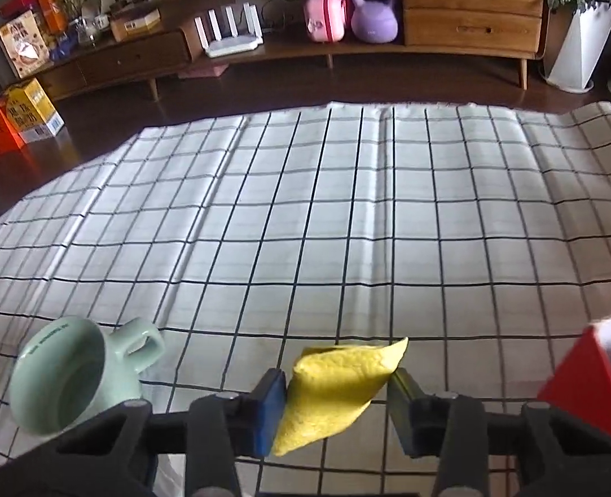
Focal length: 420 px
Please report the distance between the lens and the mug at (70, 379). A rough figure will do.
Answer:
approx. 263 mm
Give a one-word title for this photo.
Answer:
Grasping
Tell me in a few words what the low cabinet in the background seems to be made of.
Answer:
Brown wood
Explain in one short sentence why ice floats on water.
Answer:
Ice floats because it is less dense than liquid water.
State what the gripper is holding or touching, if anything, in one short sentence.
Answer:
The gripper is holding a soft-looking yellow item between its jaws.
